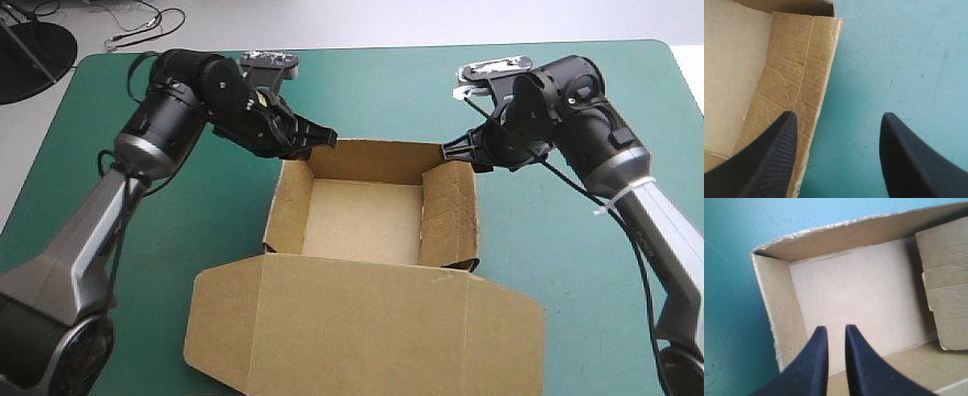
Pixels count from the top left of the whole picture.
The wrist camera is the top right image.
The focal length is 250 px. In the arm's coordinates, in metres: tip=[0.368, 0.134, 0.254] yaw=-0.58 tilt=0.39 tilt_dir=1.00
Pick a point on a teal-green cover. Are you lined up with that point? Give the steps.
Teal-green cover: at (918, 29)
Where the gripper would land: (837, 95)
Gap right in the image ≈ 0.096 m
Gap up in the image ≈ 0.080 m
Image right, in the arm's axes = (cos(yaw), sin(yaw)) = (cos(-0.58), sin(-0.58)) = (0.836, -0.548)
Image up, in the arm's axes = (-sin(yaw), cos(yaw)) = (0.548, 0.836)
Move = gap right * image right + gap up * image up = 0.096 * (0.836, -0.548) + 0.080 * (0.548, 0.836) = (0.124, 0.014) m
Target = tip + move = (0.368, 0.134) + (0.124, 0.014) = (0.492, 0.148) m
Distance to move = sqrt(0.124^2 + 0.014^2) = 0.125 m
Lined up (within 0.02 m)? 0.125 >= 0.02, so no
